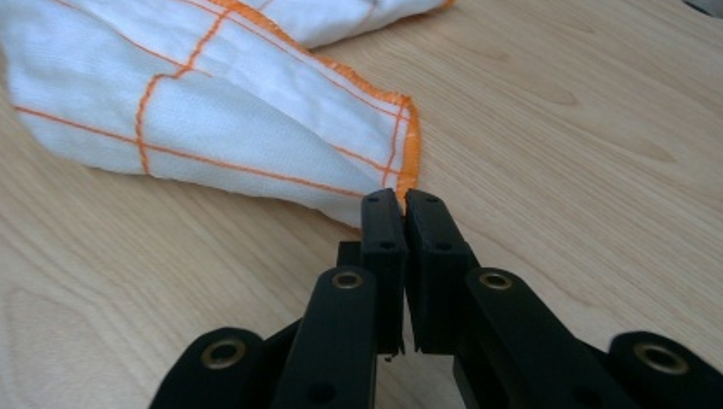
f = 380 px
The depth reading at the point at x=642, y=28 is 22.6cm.
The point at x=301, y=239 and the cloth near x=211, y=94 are 5.7cm apart.
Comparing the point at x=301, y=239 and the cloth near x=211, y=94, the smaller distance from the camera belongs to the cloth near x=211, y=94.
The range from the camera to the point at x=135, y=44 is 13.1cm.
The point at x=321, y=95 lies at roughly 14.1cm from the camera.
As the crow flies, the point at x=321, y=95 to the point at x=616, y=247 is 13.1cm.
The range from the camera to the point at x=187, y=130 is 12.0cm.
